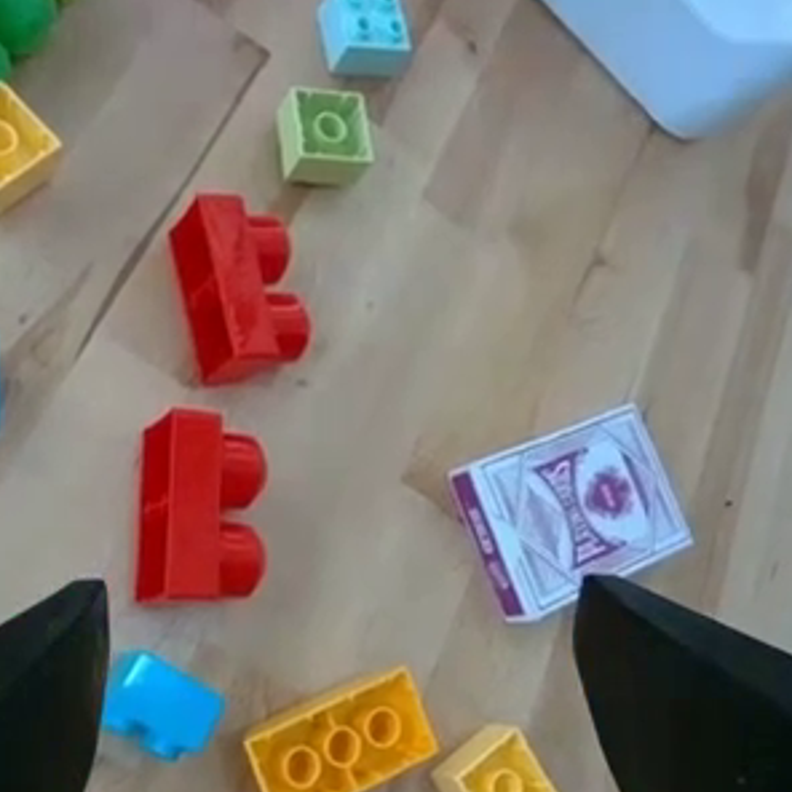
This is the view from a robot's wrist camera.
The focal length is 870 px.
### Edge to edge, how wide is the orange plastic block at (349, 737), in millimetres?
34 millimetres.

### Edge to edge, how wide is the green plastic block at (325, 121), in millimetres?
37 millimetres.

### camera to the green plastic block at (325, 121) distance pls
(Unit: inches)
13.8 inches.

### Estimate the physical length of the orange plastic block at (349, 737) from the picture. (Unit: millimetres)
63 millimetres.

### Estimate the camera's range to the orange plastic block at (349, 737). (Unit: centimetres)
29.5 centimetres.

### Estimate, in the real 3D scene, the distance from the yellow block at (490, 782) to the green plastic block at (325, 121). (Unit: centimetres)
26.3 centimetres.

